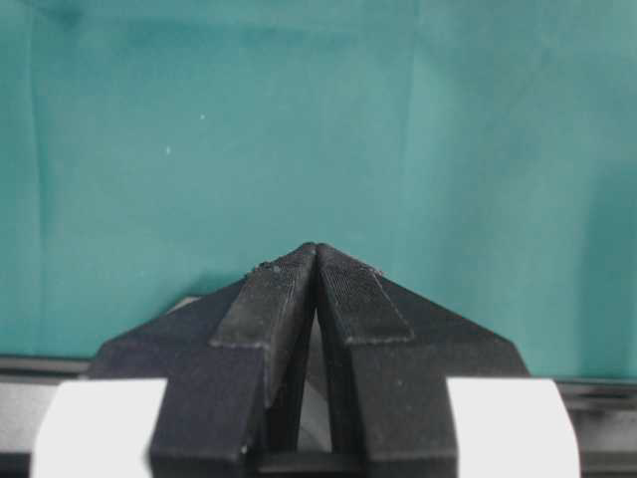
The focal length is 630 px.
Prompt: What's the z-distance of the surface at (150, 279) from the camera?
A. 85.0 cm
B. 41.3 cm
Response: B

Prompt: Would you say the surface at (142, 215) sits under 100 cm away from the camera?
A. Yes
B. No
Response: A

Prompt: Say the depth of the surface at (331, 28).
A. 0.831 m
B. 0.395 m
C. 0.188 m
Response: B

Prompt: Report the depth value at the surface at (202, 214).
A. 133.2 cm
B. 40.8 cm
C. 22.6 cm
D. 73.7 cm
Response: B

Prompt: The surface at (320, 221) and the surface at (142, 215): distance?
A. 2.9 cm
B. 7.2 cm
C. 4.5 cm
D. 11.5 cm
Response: D

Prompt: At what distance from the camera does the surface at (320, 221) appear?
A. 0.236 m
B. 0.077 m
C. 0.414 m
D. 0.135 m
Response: C

